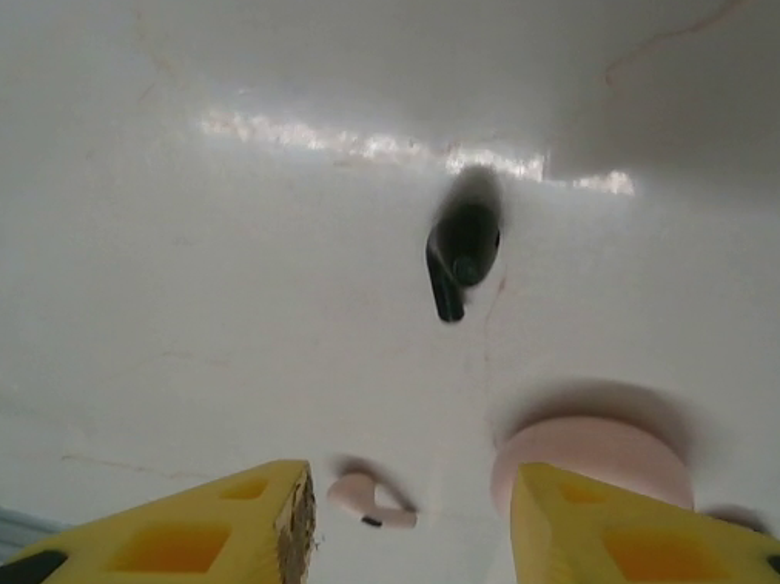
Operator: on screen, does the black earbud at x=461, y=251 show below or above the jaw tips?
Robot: Above.
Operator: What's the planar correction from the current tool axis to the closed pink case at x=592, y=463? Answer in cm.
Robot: Right: 4.2 cm; down: 2.9 cm.
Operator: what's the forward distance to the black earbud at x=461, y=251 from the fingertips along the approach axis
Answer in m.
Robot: 0.033 m.
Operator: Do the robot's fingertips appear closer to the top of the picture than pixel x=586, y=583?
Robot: Yes.
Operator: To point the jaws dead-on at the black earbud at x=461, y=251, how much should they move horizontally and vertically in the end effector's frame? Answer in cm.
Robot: Right: 0.9 cm; up: 2.5 cm.
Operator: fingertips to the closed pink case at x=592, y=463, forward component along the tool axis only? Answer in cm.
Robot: 3.5 cm.
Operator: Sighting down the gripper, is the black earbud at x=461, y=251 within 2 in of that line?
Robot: Yes.
